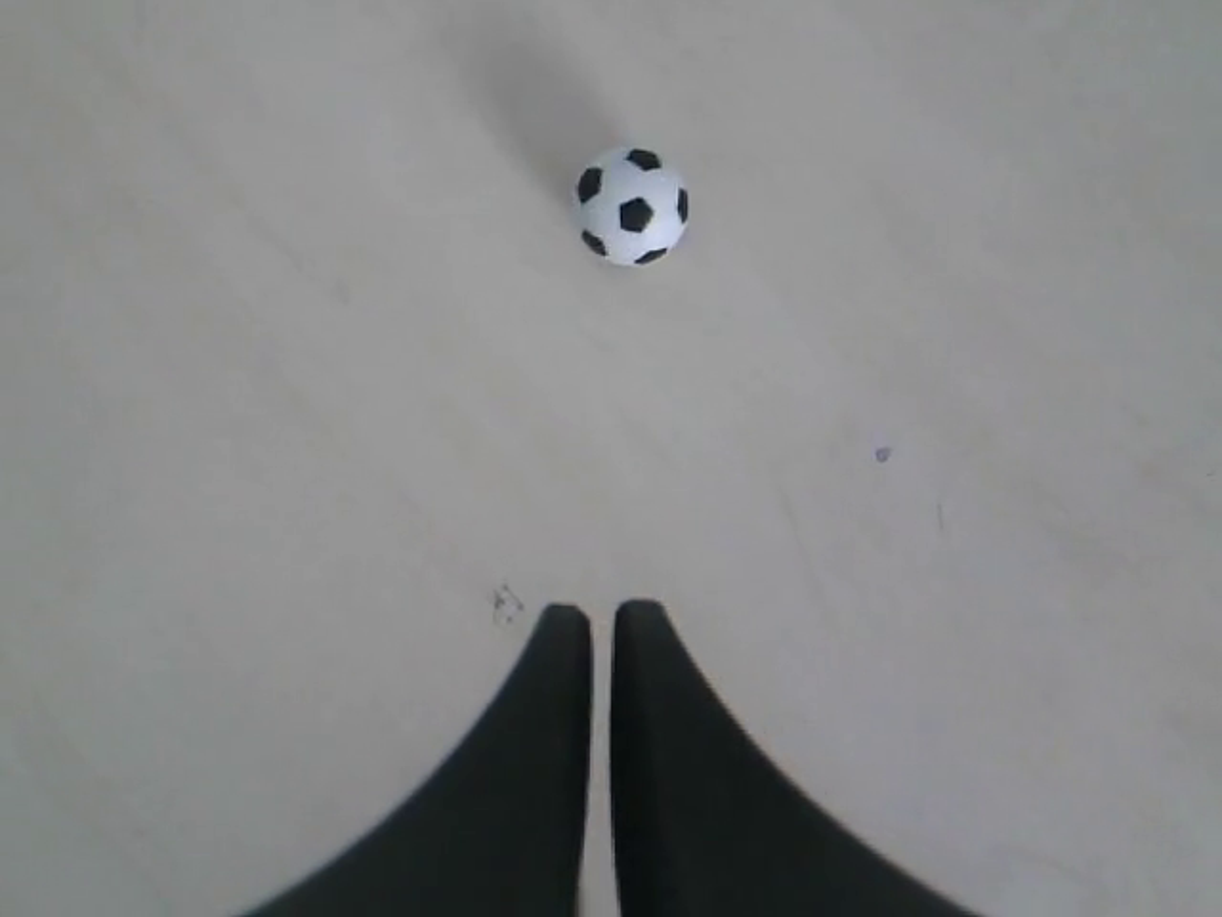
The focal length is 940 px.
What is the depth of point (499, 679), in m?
0.294
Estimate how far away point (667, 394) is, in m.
0.297
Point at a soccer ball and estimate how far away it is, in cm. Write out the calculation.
Pixel: (631, 199)
Edges: (632, 148), (632, 264)
Span in pixels = 264 − 148 = 116 px
Physical span ≈ 3.3 cm
Distance from the camera = focal length × physical span ÷ span in pixels = 940 × 3.3 ÷ 116 = 26.7 cm
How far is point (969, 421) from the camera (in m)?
0.286
